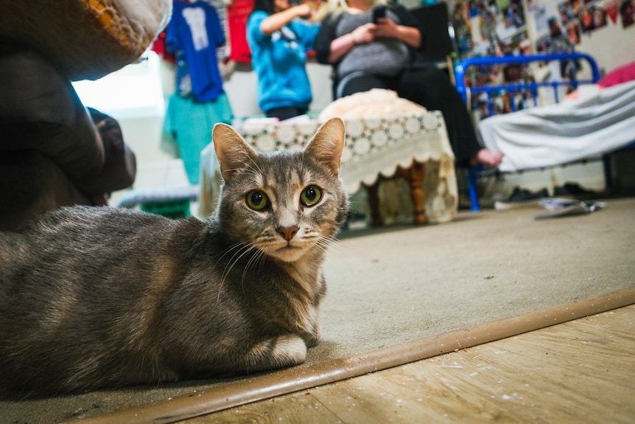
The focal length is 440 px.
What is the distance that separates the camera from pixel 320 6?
4633mm

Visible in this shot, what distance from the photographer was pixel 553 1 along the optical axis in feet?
12.3

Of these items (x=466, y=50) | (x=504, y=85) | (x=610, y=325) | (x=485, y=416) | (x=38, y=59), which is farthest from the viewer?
(x=466, y=50)

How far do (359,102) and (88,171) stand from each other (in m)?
1.74

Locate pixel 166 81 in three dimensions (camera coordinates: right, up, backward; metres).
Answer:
(-1.51, 1.30, -4.44)

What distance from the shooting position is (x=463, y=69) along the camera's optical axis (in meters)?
3.39

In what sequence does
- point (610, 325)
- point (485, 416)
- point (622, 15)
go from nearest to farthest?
1. point (485, 416)
2. point (610, 325)
3. point (622, 15)

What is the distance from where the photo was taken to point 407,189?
139 inches

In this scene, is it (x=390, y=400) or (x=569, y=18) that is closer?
(x=390, y=400)

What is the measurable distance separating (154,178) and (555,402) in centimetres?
446

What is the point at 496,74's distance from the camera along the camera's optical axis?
14.5ft

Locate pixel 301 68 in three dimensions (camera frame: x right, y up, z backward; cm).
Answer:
(-13, 118, -364)

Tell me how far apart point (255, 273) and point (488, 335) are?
415 millimetres

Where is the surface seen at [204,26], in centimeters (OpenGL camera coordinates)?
(-107, 176, -421)

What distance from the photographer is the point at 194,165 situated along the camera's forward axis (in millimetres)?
4441

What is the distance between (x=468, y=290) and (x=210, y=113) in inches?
147

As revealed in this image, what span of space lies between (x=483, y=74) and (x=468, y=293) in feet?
13.4

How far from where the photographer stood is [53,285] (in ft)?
2.45

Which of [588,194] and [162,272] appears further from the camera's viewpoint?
[588,194]

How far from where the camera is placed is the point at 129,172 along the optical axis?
5.19 feet

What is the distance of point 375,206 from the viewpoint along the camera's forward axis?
11.4ft

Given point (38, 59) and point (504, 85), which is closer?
point (38, 59)

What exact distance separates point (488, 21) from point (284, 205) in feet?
15.1
